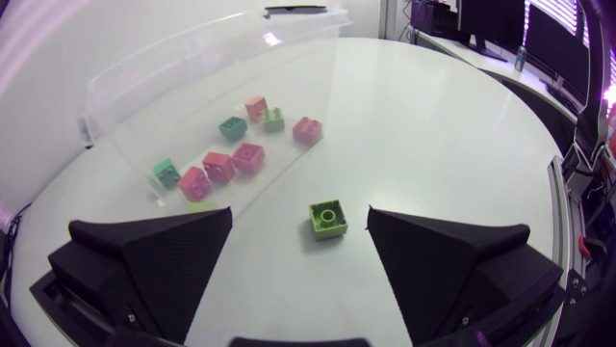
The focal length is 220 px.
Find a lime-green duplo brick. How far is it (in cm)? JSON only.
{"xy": [328, 218], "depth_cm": 21.1}
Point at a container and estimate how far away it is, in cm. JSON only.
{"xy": [171, 102], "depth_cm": 10.6}
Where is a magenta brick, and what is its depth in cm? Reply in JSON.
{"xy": [248, 155], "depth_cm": 20.4}
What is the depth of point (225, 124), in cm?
15.9
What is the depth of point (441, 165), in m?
0.265
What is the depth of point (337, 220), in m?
0.213
